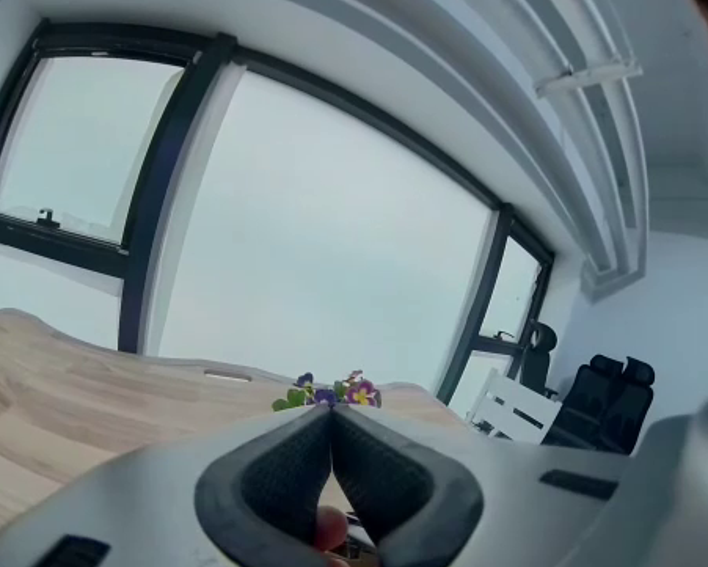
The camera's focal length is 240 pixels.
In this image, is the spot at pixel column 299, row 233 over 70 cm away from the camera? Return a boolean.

True

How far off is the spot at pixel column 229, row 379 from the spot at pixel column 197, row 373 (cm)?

8.1

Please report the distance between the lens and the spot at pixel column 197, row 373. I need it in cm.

46.2

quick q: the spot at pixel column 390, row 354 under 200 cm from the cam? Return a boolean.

True

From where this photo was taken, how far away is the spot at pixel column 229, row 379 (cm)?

49.5

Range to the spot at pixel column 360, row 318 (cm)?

109.7

